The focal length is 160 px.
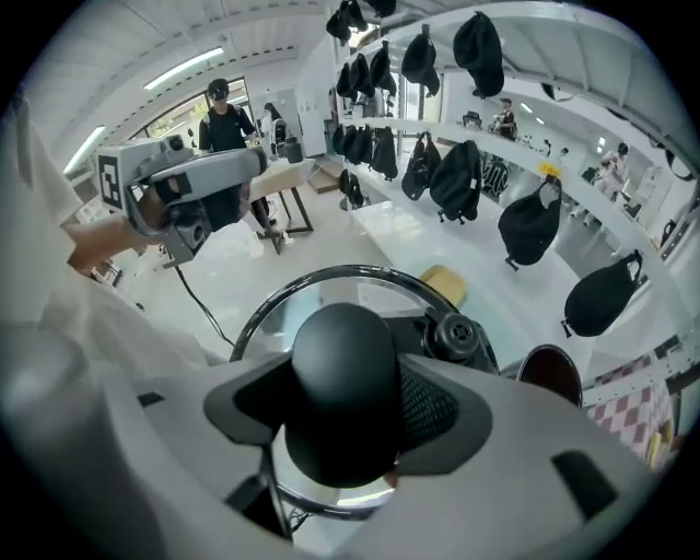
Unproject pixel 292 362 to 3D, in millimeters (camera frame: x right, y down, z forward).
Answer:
(-35, 54, 93)

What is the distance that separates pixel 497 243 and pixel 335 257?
1.231 m

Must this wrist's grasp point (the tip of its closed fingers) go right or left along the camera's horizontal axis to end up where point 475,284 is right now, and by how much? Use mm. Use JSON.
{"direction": "right", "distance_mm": 408}

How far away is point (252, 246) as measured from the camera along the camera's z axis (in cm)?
176.2

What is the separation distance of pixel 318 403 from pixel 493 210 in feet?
3.844

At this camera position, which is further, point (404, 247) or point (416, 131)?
point (404, 247)

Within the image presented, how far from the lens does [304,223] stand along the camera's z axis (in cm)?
188.9

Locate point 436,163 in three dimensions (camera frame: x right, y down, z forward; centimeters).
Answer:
(33.9, -42.9, 51.3)

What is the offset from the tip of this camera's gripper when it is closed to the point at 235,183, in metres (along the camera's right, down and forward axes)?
(-0.084, -0.128, 0.001)

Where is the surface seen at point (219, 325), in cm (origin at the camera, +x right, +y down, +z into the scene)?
(-106.8, 41.3, 113.6)

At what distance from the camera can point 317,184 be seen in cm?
260.3

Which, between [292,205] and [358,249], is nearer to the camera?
[358,249]

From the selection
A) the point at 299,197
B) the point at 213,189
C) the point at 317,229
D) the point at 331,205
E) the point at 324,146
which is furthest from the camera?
the point at 324,146

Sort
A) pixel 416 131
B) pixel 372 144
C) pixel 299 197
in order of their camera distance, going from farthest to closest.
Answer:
pixel 299 197
pixel 372 144
pixel 416 131

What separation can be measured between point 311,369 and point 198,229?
0.198 metres

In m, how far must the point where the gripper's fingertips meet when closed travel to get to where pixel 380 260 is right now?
1.396

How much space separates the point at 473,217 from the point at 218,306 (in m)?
1.852

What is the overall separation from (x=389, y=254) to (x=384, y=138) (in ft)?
2.482

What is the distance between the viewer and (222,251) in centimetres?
179.6

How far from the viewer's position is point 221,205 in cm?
15.0

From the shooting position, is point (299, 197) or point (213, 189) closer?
point (213, 189)

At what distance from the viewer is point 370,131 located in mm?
767

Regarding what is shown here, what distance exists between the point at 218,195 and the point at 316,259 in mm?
1396

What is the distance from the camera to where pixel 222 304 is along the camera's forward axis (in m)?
1.267

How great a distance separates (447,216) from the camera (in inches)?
20.84

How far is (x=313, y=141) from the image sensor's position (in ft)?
10.746

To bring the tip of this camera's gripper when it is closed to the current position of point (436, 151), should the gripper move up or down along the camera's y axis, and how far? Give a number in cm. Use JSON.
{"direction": "up", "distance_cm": 52.7}
